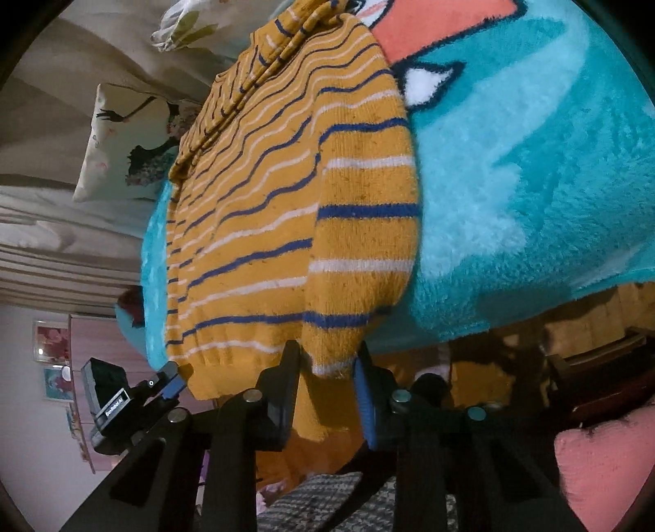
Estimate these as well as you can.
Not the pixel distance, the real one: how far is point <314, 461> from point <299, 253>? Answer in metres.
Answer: approx. 1.439 m
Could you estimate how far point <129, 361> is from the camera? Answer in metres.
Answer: approx. 1.366 m
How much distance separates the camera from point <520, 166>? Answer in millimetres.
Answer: approx. 67 mm
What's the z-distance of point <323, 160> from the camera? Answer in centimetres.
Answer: approx. 10.3 cm
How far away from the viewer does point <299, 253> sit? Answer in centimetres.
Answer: approx. 13.2 cm
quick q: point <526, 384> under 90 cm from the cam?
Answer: yes
